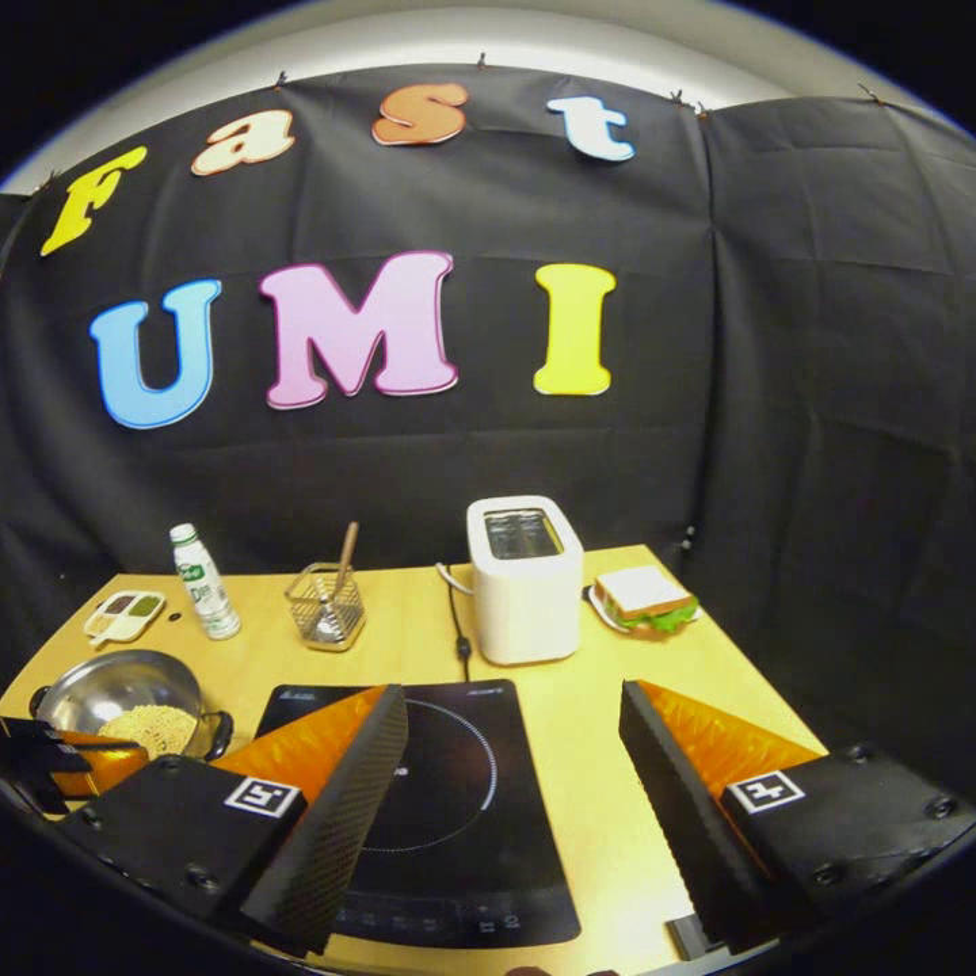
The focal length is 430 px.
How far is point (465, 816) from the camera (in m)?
0.26
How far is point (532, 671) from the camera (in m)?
0.49
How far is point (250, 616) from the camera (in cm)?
60.8
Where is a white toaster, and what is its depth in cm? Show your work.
Location: (525, 546)
Opposite edges: (474, 583), (582, 574)
Size in pixels = sqrt((582 - 474)^2 + (583 - 574)^2) = 108 px
True size ≈ 11.9 cm
Distance = focal length * true size / size in pixels = 430 * 11.9 / 108 = 47.4 cm
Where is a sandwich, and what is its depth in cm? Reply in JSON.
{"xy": [639, 598], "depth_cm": 55.1}
